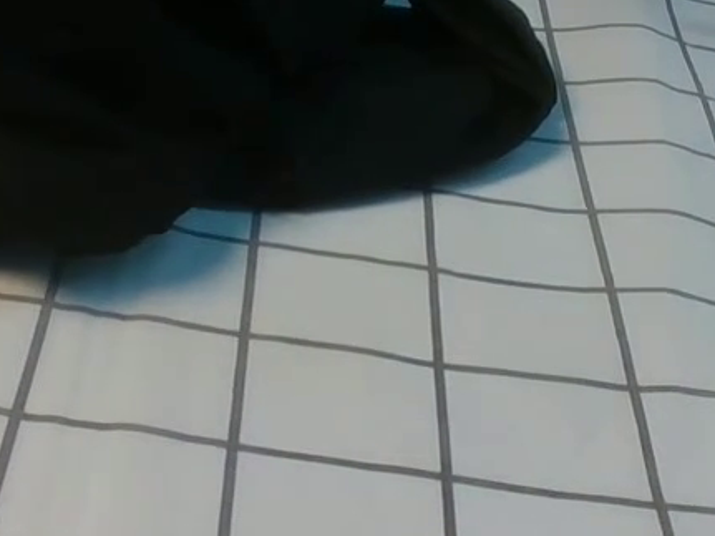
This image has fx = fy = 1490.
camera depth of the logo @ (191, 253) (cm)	no logo in view
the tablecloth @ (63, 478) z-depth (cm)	31.8
